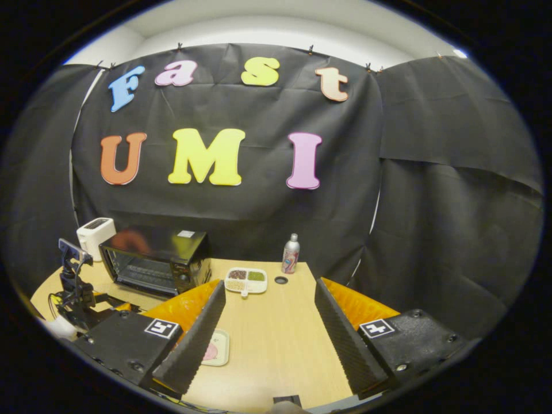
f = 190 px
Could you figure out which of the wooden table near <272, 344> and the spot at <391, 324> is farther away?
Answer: The wooden table near <272, 344>
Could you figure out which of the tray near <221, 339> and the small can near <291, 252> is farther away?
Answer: The small can
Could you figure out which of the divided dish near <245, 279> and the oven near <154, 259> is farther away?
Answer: The divided dish
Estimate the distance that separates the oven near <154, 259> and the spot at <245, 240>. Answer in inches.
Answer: About 20.3 inches
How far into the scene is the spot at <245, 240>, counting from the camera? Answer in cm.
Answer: About 88.6 centimetres
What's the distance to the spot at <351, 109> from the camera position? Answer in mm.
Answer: About 837 millimetres
